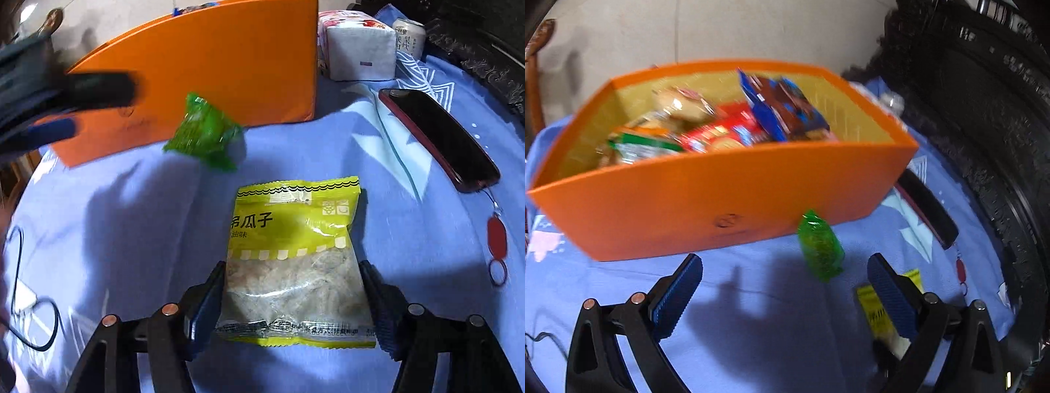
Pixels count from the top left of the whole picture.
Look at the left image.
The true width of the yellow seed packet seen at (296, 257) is 0.06 meters.
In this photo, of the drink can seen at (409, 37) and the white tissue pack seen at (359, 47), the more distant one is the drink can.
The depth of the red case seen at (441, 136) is 0.19 meters.
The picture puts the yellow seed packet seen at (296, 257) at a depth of 0.11 meters.
